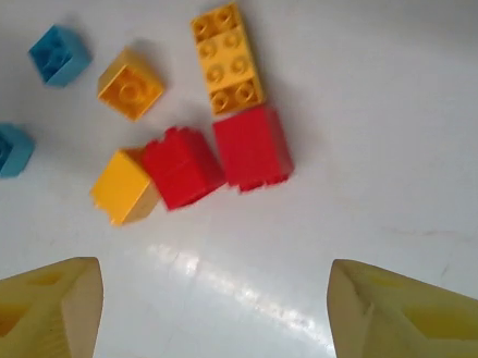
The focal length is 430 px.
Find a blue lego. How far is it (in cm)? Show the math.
Location: (60, 54)
Endpoints: (40, 75), (79, 37)
Size in the image = √((79 − 40)² + (75 − 37)²) = 54 px
Physical size ≈ 4.0 cm
Depth = focal length × physical size ÷ size in the image = 430 × 4.0 ÷ 54 = 31.9 cm
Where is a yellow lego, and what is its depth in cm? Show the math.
Location: (130, 87)
Endpoints: (108, 67), (152, 104)
Size in the image = √((152 − 108)² + (104 − 67)²) = 57 px
Physical size ≈ 3.9 cm
Depth = focal length × physical size ÷ size in the image = 430 × 3.9 ÷ 57 = 29.4 cm
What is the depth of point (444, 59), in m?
0.224
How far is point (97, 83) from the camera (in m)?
0.317
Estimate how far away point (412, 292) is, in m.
0.075
